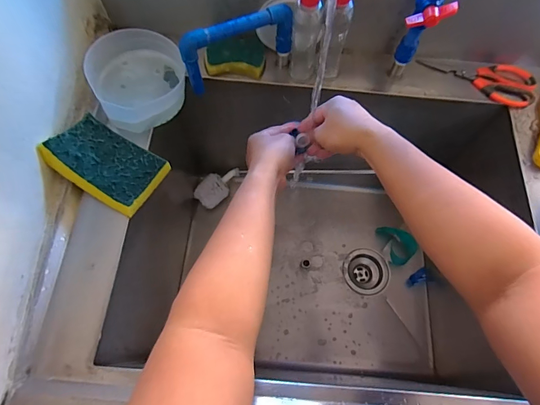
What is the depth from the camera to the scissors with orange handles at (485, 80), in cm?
63.4
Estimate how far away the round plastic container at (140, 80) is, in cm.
55.8
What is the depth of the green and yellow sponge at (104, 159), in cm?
50.3
